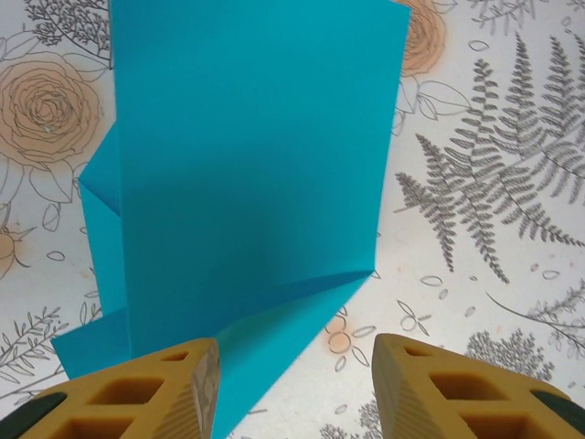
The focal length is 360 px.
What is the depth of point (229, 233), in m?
0.14
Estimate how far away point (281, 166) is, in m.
0.14
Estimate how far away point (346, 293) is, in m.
0.15
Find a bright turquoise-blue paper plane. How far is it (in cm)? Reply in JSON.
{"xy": [232, 182], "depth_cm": 13.3}
